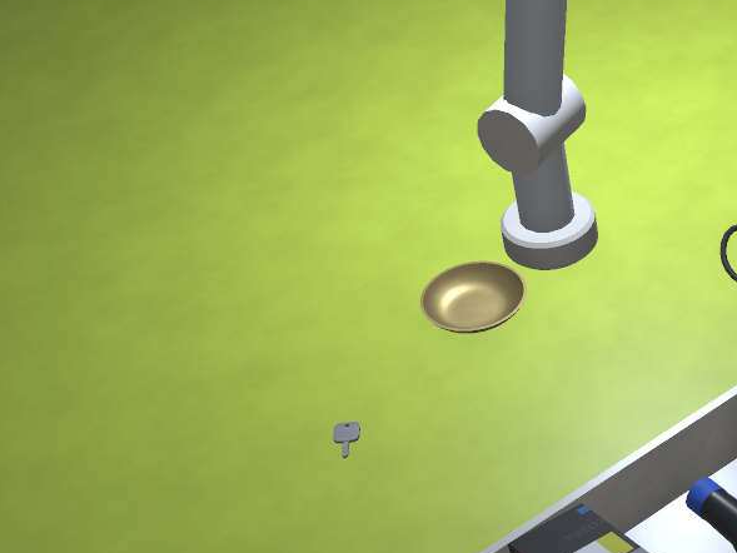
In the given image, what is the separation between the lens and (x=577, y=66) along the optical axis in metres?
1.963

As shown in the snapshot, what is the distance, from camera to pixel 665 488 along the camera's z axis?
1.398 m

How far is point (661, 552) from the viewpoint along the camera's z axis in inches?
54.03

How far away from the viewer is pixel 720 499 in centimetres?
134.4

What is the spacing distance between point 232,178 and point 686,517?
0.739 meters

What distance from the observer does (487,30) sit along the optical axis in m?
2.064

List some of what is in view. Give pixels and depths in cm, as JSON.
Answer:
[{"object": "bowl", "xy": [473, 297], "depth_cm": 166.9}, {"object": "key", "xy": [345, 434], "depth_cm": 155.3}]

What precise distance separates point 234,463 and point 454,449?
8.07 inches

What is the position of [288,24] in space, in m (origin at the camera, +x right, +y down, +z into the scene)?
(-0.102, -0.322, 2.170)

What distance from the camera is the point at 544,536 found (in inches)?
50.03

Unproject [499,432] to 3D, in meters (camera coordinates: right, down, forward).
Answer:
(0.118, 0.140, 1.521)

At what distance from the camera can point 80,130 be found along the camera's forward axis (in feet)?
6.773

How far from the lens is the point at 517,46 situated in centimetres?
153.6
